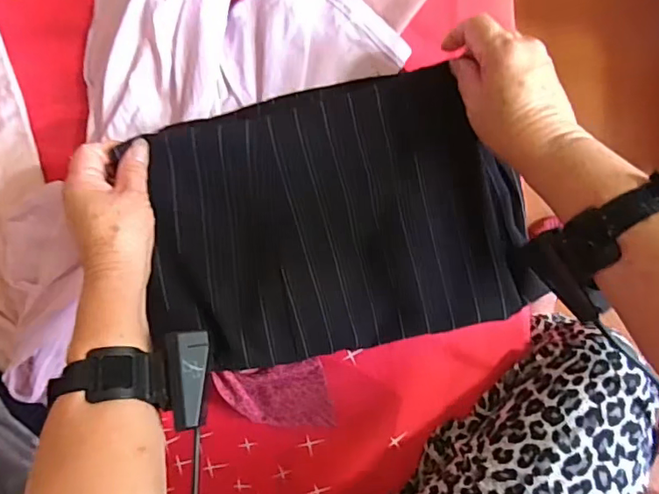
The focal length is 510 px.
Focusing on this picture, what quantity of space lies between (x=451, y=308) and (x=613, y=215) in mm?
178

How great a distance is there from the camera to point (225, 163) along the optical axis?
43.0 centimetres

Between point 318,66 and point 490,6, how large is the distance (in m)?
0.168

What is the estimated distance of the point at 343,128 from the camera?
16.68 inches

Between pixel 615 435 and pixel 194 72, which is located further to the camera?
pixel 194 72

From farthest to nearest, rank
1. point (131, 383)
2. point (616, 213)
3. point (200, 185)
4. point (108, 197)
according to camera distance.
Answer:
point (200, 185)
point (108, 197)
point (131, 383)
point (616, 213)

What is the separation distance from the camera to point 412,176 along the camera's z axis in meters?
0.439

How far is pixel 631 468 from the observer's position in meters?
0.399

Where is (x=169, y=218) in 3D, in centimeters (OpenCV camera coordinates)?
(-13.6, -2.4, 43.6)

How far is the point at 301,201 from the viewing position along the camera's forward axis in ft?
1.387

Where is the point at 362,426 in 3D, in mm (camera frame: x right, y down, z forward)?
(31, 171, 488)

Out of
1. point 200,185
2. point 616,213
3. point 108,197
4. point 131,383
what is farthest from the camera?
point 200,185

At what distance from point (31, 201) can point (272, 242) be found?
263 mm

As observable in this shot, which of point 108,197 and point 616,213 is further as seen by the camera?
point 108,197

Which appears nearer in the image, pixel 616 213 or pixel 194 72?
pixel 616 213

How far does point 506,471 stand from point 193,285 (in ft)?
0.959

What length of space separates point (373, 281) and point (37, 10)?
43.9 centimetres

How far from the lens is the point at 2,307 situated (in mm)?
512

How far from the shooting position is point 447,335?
472mm

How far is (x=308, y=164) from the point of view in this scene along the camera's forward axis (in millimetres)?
422

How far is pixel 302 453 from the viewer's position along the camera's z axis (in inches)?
19.37

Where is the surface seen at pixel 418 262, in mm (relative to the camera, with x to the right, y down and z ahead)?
(78, 13, 451)

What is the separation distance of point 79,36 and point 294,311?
356 millimetres
